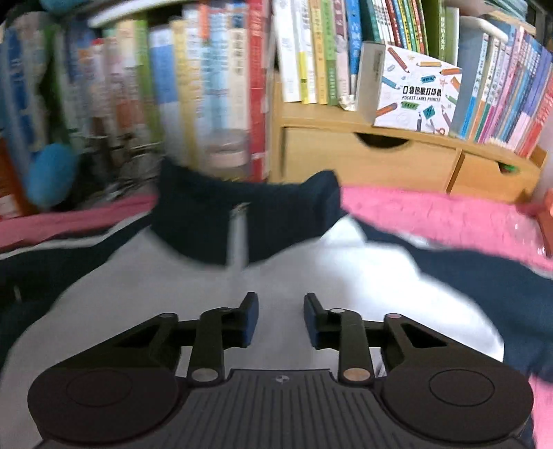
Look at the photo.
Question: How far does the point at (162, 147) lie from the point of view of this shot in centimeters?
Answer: 28.1

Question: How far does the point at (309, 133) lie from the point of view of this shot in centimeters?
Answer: 26.3

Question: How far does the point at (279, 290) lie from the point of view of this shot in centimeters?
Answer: 19.4

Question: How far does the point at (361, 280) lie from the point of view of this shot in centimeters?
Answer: 19.8

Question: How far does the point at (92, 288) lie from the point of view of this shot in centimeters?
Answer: 18.3

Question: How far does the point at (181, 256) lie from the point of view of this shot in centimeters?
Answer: 21.4

